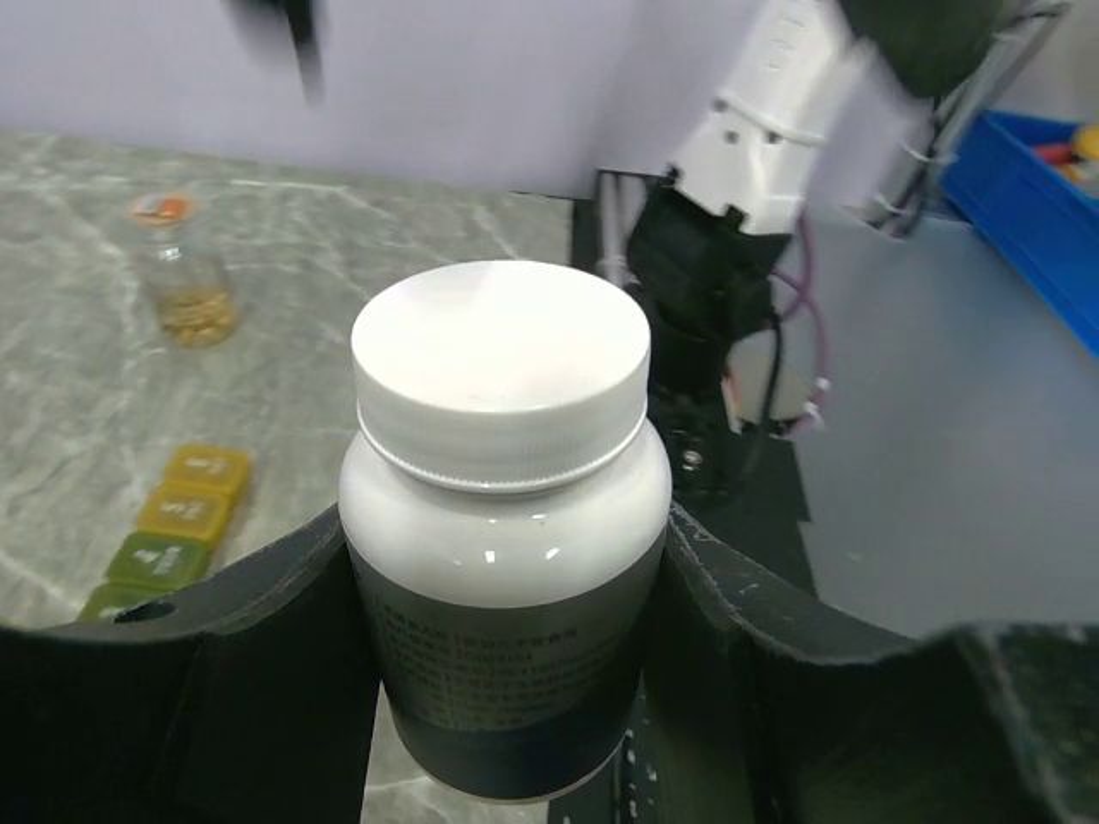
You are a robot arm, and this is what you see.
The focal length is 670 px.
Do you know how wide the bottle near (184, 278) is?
That'd be about 47 millimetres.

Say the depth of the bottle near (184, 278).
About 427 millimetres.

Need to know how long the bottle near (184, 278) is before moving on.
Best guess, 101 millimetres.

